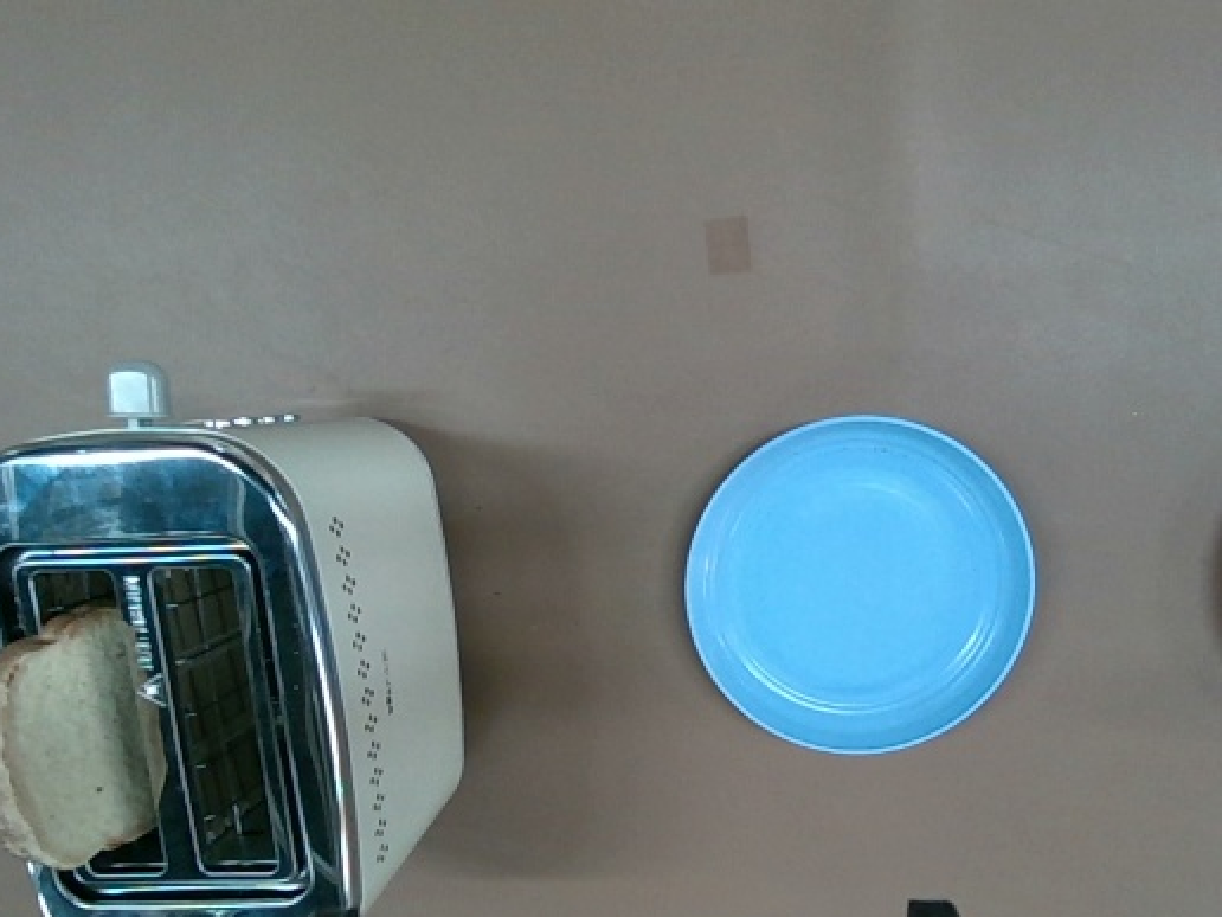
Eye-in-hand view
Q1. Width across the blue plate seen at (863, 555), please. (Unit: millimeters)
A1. 200 millimeters

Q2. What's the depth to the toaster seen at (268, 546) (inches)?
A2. 14.6 inches

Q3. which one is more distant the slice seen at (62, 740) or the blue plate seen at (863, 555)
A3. The blue plate

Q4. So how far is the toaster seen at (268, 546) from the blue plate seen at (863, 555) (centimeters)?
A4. 31.8 centimeters

